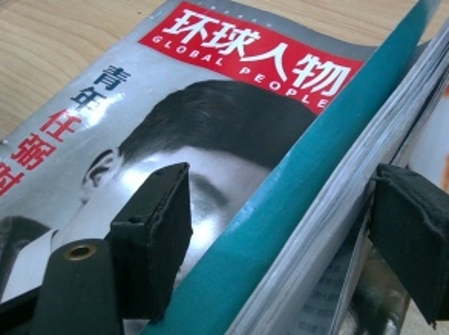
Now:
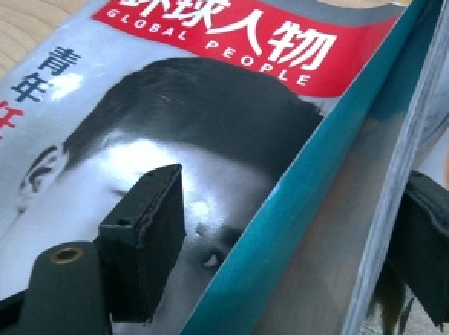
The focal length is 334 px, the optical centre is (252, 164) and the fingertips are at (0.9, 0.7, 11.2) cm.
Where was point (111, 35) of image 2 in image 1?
[156, 58]
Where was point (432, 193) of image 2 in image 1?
[426, 192]
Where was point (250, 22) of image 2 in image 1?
[277, 53]
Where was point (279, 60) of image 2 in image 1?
[302, 86]
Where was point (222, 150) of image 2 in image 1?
[255, 158]
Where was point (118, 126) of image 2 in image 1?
[166, 135]
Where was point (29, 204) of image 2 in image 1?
[91, 196]
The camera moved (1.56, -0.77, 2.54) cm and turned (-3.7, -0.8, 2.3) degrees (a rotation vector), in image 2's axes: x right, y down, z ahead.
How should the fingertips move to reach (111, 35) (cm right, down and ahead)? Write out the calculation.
Same point in image 1: (156, 58)
Lens distortion: small
Corrected for the turn = (156, 58) rotated by (3.7, 0.8, -2.3) degrees = (154, 38)
Disparity in x = 154 − 111 = 43 px
Pixels from centre = 154 − 252 = -98 px
Depth = (focal length × move right − pixels from centre × move ahead) / disparity = (334 × 1.56 − (-98) × 2.54) / 43 = (521.04 − (-248.92)) / 43 = 769.96 / 43 = 17.9 cm
Right of the camera = (x − centre x) × depth / focal length = (111 − 252) × 17.9 / 334 = -7.6 cm
Down from the camera = (y − centre y) × depth / focal length = (35 − 164) × 17.9 / 334 = -6.9 cm
From the fingertips = (right, down, depth) − fingertips = (-7.6, -6.9, 17.9) − (0.9, 0.7, 11.2) = (-8.5, -7.6, 6.7) cm
Would the fingertips close on that exact spot? no
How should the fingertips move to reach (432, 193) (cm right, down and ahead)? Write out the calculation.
Same point in image 1: (426, 192)
Lens distortion: small
Corrected for the turn = (426, 192) rotated by (3.7, 0.8, -2.3) degrees = (432, 163)
Disparity in y = 163 − 193 = -30 px
Pixels from centre = 163 − 164 = -1 px
Depth = (focal length × move down − pixels from centre × move ahead) / disparity = (334 × (-0.77) − (-1) × 2.54) / (-30) = (-257.18 − (-2.54)) / (-30) = -254.64 / (-30) = 8.5 cm
Right of the camera = (x − centre x) × depth / focal length = (432 − 252) × 8.5 / 334 = 4.6 cm
Down from the camera = (y − centre y) × depth / focal length = (193 − 164) × 8.5 / 334 = 0.7 cm
From the fingertips = (right, down, depth) − fingertips = (4.6, 0.7, 8.5) − (0.9, 0.7, 11.2) = (3.7, 0.0, -2.7) cm
Would the fingertips close on that exact spot? maybe
